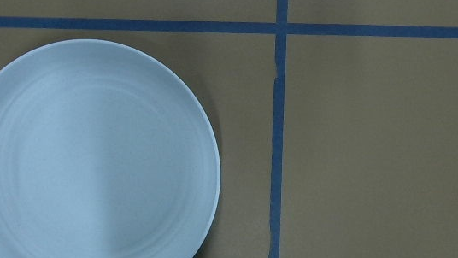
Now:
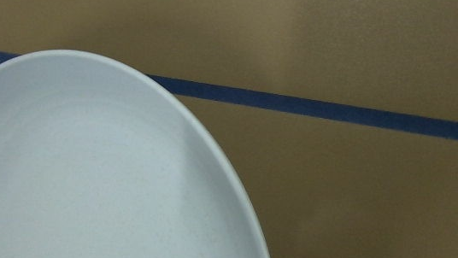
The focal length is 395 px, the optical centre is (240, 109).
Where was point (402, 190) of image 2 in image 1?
[211, 68]
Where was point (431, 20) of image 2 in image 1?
out of view
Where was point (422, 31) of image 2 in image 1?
out of view
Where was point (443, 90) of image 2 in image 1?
[227, 4]
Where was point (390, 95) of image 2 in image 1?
[198, 10]
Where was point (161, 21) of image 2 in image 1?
out of view
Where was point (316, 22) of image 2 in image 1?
out of view
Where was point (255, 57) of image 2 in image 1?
out of view
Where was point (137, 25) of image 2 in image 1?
out of view
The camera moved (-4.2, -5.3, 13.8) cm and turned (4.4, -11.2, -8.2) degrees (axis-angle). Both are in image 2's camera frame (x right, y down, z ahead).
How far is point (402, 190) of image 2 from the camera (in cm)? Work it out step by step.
Same point in image 1: (211, 68)
Lens distortion: small
Corrected for the turn = (211, 68) rotated by (-4.4, 11.2, 8.2) degrees = (292, 100)
Parallax in x = 292 - 402 = -110 px
Pixels from centre = 292 - 240 = 52 px
Depth = (focal length * move right - pixels from centre * move ahead) / parallax = (395 * (-4.2) - 52 * 13.8) / (-110) = (-1659 - 717.6) / (-110) = -2376.6 / (-110) = 21.6 cm
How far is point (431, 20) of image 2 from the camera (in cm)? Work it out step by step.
Same point in image 1: out of view, so can't triangulate
Depth ~ 22.3 cm
